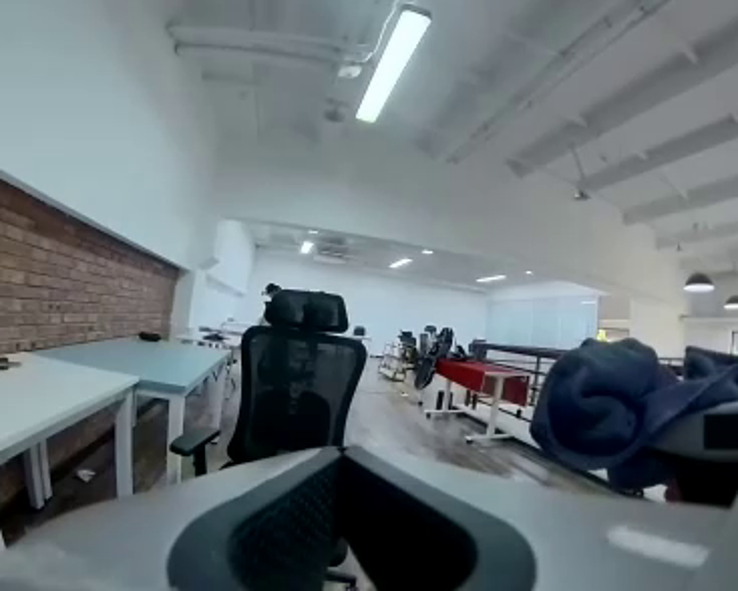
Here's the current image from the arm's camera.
Euclidean the surface at (121, 403)–the surface at (318, 202) - 2.91 meters
chair position in the image - (294, 386)
distance from camera to the surface at (232, 525) - 0.06 meters
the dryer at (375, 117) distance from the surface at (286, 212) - Not in the image
